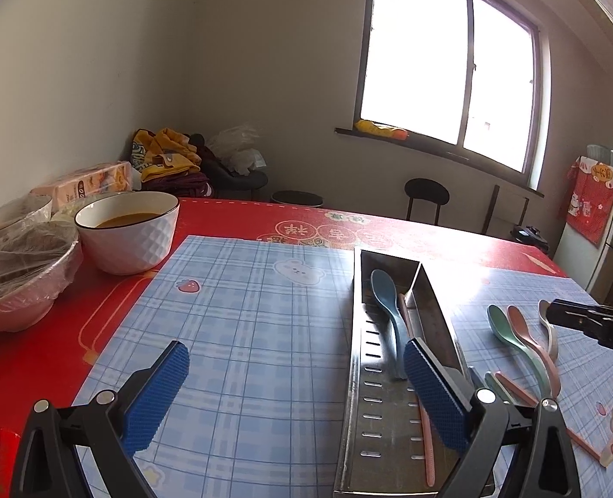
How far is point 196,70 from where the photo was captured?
0.993 meters

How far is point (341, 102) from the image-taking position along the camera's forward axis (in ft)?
3.670

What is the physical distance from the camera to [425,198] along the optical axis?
1.236m

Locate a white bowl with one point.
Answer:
(154,245)

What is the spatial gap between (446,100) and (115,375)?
1.743m

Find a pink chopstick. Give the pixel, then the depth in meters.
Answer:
(428, 444), 0.136 meters

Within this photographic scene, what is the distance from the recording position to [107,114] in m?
0.560

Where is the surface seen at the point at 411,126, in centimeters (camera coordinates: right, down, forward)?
(58.7, -68.8, 129.8)

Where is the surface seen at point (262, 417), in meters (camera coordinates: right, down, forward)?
(-0.029, 0.114, 0.153)

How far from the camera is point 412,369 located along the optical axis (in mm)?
92

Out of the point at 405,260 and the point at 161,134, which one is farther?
the point at 161,134

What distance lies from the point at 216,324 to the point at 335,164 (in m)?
1.134

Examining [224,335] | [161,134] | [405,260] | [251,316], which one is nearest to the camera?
[224,335]

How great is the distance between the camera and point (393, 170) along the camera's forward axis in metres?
1.255

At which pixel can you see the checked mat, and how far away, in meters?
(253, 323), 0.239 meters

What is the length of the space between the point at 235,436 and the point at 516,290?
0.491 meters

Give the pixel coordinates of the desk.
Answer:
(59,323)

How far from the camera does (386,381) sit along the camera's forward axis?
19.3 centimetres

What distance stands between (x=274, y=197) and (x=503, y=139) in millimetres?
1567

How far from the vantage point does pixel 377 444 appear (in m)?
0.140

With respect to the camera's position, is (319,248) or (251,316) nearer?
(251,316)
